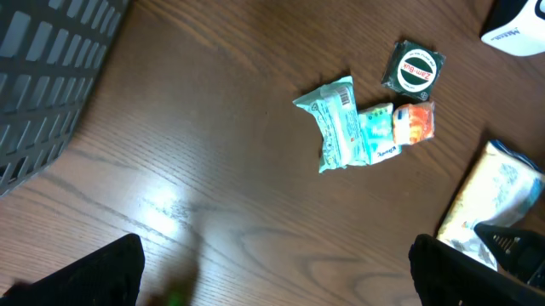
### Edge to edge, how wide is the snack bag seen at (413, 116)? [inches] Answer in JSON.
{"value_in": 2.2}

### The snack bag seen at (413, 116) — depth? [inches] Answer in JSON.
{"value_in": 13.9}

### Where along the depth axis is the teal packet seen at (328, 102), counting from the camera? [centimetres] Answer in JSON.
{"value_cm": 34.7}

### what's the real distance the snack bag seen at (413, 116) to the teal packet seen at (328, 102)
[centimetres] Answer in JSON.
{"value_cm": 11.2}

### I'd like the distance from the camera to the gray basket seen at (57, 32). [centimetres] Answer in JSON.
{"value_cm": 20.1}

